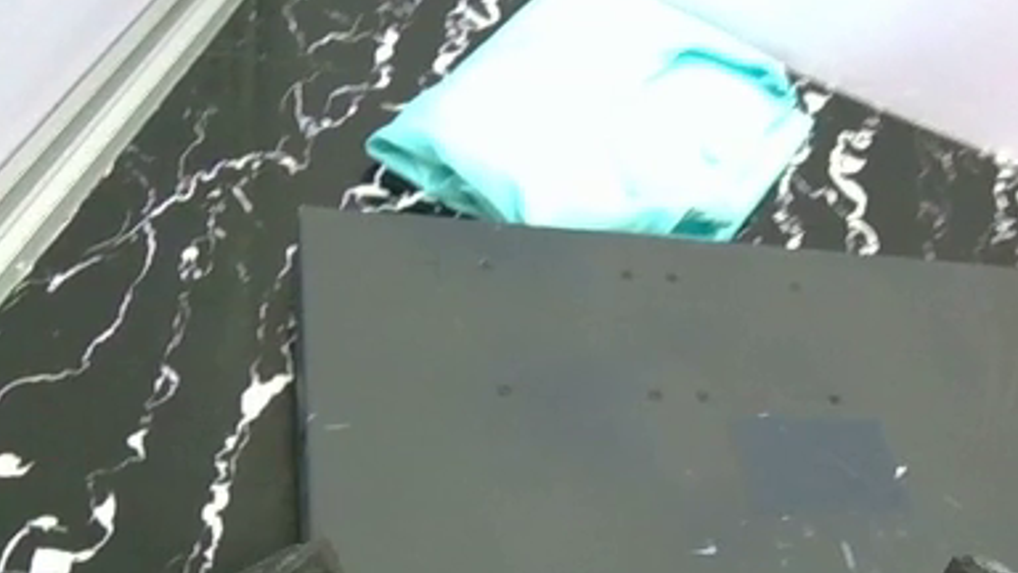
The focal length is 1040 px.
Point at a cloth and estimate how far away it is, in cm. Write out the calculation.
Position in the image: (608, 115)
Opposite edges: (463, 62), (759, 198)
Span in the image = √((759 - 463)² + (198 - 62)²) = 326 px
Physical span ≈ 18.6 cm
Depth = focal length × physical span / span in the image = 1040 × 18.6 / 326 = 59.3 cm
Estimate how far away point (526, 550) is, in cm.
39.1
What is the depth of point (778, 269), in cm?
53.1
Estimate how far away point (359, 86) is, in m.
0.572
